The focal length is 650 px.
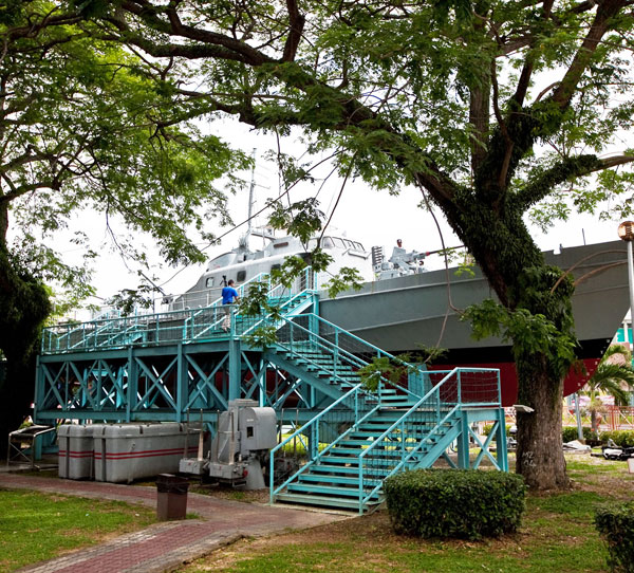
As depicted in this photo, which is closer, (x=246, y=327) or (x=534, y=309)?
(x=534, y=309)

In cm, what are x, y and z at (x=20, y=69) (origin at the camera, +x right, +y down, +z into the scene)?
(-543, -398, 1189)

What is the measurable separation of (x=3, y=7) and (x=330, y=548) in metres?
8.77

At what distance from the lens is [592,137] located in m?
12.6

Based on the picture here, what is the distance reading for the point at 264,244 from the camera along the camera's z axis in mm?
24953

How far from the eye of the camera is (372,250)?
21312 mm

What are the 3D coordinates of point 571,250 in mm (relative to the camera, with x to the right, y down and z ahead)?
(5960, -855, 15227)

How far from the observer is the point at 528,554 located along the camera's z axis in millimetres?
7223

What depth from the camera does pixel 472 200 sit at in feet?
40.3

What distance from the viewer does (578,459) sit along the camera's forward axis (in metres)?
18.9

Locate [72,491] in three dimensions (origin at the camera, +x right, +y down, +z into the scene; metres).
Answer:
(-4.78, 4.00, 12.69)

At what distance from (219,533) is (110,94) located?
925 cm

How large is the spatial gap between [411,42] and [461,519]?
5784 mm

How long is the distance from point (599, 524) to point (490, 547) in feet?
6.16

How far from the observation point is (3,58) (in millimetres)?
10742

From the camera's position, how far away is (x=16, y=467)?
1703 cm

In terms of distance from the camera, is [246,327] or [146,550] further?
[246,327]

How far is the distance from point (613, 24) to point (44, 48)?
966 cm

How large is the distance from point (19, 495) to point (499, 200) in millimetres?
10609

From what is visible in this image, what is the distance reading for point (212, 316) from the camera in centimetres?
1658

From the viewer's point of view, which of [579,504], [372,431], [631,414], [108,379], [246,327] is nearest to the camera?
[579,504]

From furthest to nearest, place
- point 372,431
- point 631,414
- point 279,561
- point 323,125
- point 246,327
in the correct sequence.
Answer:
1. point 631,414
2. point 246,327
3. point 372,431
4. point 323,125
5. point 279,561

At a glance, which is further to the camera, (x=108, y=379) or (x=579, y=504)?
(x=108, y=379)
